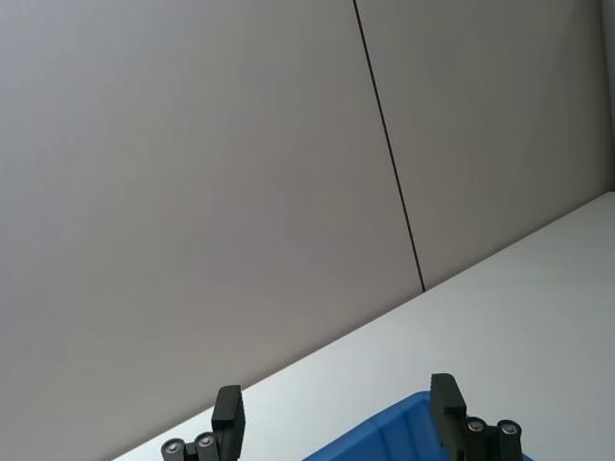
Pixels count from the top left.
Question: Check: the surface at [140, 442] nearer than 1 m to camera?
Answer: Yes

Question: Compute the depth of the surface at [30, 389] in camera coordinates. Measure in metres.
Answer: I'd say 0.430 m.

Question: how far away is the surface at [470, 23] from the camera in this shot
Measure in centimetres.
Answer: Around 60.1 cm.

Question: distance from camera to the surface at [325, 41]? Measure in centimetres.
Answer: 52.4 cm from the camera.

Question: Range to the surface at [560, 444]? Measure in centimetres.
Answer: Maybe 34.7 cm.

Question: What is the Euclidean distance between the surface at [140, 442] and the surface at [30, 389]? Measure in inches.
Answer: Best guess: 5.0 in.

